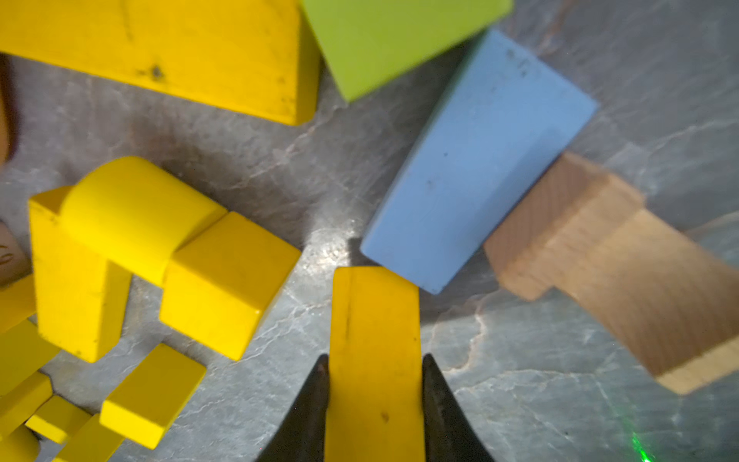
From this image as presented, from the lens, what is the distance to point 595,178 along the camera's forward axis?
0.049m

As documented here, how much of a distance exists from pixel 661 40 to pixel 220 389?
230 millimetres

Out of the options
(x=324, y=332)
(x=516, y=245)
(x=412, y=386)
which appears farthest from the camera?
(x=324, y=332)

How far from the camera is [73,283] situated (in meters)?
0.108

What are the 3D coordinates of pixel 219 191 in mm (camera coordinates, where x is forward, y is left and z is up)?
(95, 56, 11)

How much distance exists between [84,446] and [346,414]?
9.71 inches

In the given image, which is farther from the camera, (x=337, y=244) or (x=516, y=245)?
(x=337, y=244)

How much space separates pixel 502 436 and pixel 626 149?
138 mm

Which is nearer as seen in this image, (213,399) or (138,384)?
(138,384)

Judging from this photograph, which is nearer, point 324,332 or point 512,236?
point 512,236

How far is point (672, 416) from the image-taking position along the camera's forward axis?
11.1cm

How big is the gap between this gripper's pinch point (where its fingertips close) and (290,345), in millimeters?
52

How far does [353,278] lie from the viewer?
0.302 feet

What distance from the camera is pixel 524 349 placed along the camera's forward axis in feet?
0.351

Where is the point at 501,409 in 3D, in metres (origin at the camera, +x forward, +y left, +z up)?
(0.125, -0.063, -0.083)

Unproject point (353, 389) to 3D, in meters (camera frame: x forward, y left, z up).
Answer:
(0.082, 0.005, -0.048)

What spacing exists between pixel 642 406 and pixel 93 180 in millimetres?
216

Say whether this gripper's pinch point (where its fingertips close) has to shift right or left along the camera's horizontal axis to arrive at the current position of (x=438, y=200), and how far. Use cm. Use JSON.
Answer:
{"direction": "right", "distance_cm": 1.7}

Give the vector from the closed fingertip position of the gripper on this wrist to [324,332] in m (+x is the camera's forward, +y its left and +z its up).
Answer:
(0.025, 0.022, 0.004)

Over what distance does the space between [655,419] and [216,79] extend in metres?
0.204

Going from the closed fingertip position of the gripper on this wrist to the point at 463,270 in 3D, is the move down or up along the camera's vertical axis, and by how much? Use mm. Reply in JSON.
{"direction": "up", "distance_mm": 35}

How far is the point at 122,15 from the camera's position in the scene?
0.199ft

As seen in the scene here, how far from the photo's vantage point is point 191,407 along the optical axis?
173 millimetres

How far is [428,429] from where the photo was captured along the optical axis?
81mm

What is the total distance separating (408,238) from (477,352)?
0.228 feet

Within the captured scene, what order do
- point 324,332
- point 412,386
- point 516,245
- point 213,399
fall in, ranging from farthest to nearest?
1. point 213,399
2. point 324,332
3. point 412,386
4. point 516,245

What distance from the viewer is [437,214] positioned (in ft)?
0.230
